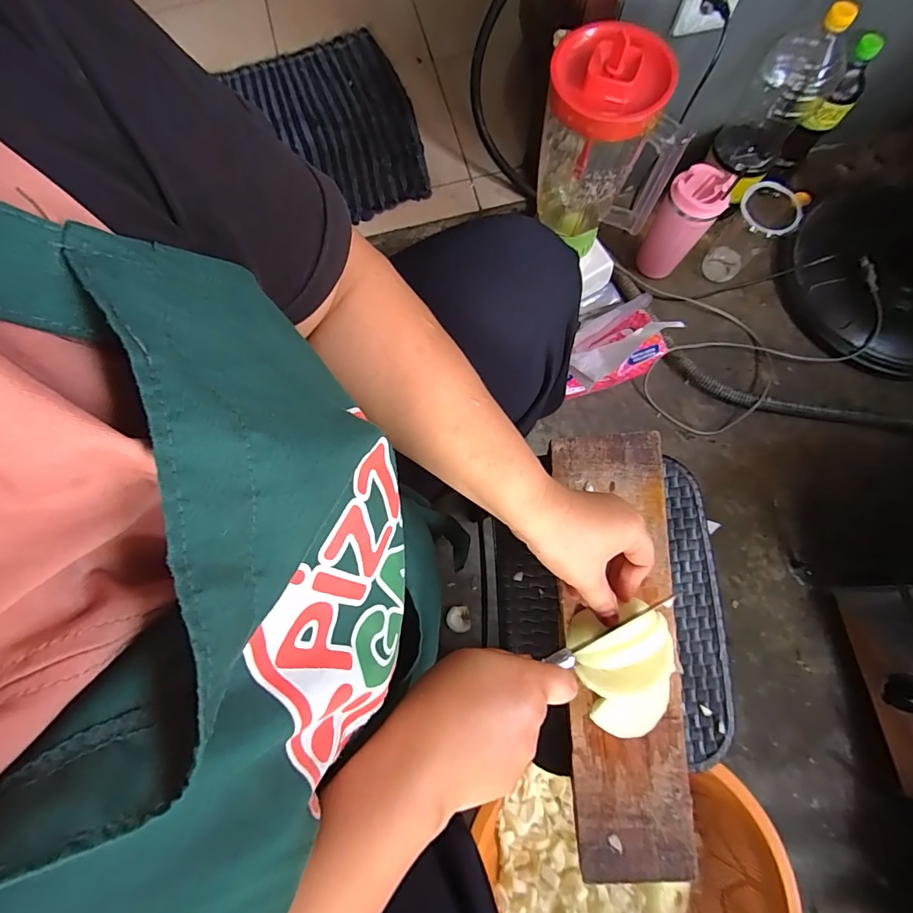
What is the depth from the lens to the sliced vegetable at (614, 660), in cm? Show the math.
Opposite edges: (632, 601), (631, 739)
Real size parallel to the image plane ≈ 10.9 cm
Size in pixels = √((632 - 631)² + (739 - 601)²) = 138 px
Focal length ≈ 450 px
Distance from the camera = focal length × real size / size in pixels = 450 × 10.9 / 138 = 35.5 cm
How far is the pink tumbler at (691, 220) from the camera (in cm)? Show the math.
Opposite edges: (714, 166), (654, 279)
Real size parallel to the image plane ≈ 21.1 cm
Size in pixels = √((714 - 654)² + (279 - 166)²) = 128 px
Distance from the camera = focal length × real size / size in pixels = 450 × 21.1 / 128 = 74.2 cm
